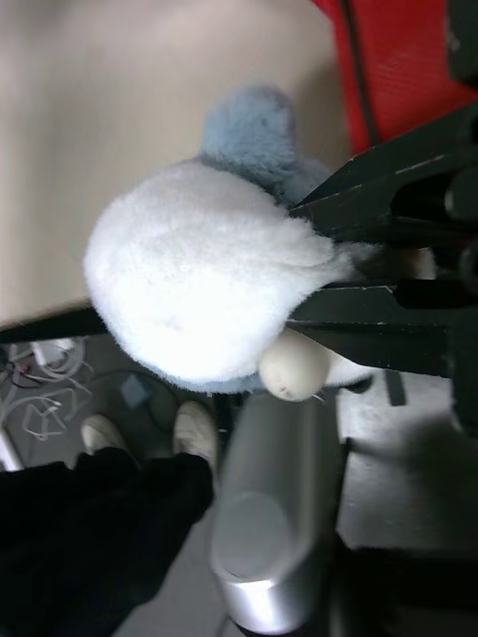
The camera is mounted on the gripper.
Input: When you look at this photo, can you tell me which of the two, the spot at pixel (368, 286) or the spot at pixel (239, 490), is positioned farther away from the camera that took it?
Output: The spot at pixel (239, 490).
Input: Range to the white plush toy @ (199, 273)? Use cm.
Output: 7.2 centimetres.
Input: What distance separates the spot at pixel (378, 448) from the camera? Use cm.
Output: 91.2 centimetres.
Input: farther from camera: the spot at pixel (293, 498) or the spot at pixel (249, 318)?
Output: The spot at pixel (293, 498).
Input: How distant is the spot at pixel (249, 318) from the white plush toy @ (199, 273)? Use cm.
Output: 1.3 centimetres.
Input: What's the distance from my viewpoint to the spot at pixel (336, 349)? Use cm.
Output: 7.3 centimetres.
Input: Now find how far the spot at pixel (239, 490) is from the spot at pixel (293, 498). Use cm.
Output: 4.1 centimetres.
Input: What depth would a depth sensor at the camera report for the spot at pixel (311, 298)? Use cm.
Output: 7.4 centimetres.
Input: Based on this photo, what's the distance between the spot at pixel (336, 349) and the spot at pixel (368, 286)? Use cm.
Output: 1.4 centimetres.
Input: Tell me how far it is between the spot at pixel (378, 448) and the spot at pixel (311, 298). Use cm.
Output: 94.3 centimetres.
